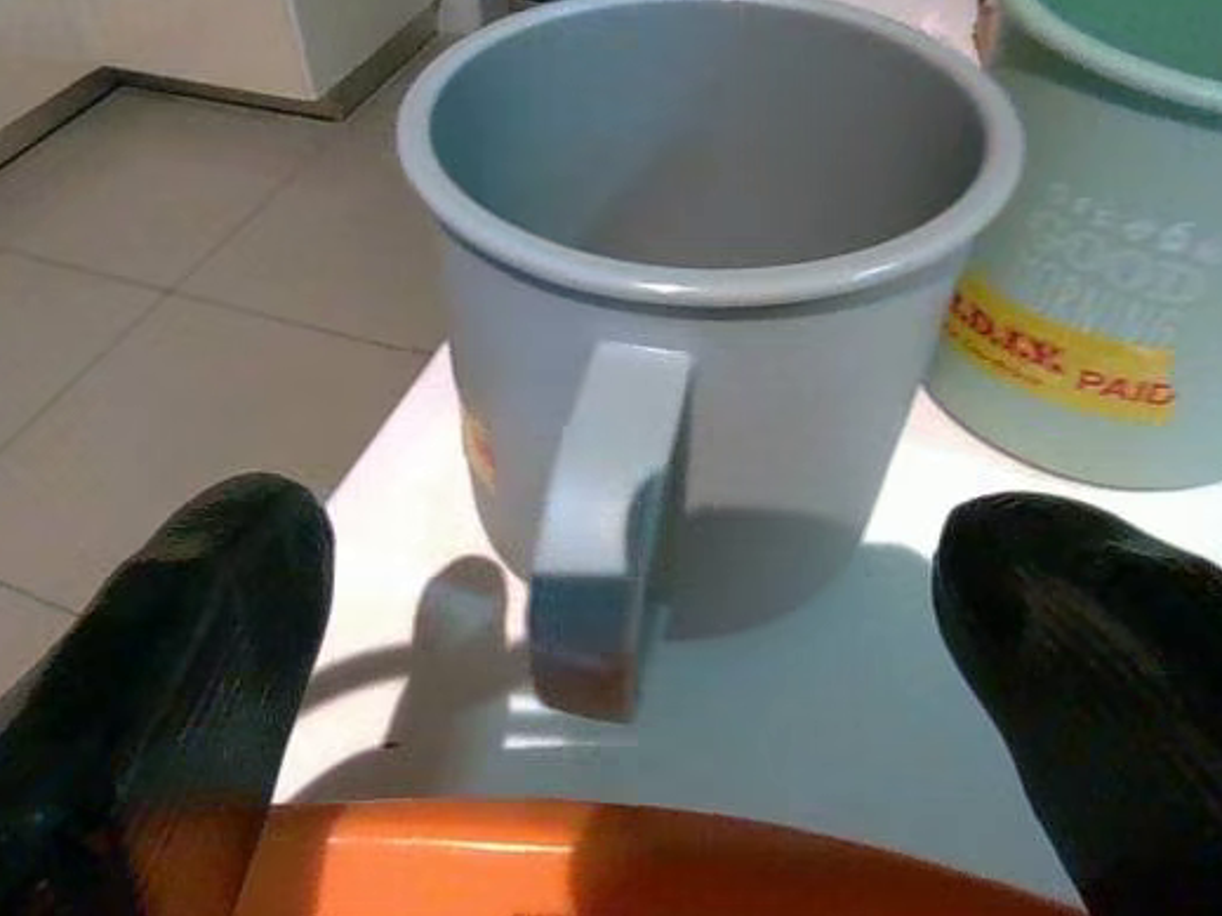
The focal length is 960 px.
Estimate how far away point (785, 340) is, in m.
0.112
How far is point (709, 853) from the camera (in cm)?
8.2
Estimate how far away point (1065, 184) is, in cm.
15.2
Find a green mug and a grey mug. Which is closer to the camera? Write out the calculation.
Green mug: at (1164, 203), depth: about 14.1 cm
Grey mug: at (693, 312), depth: about 10.8 cm
Comparison: 10.8 < 14.1
Closer to the camera: grey mug
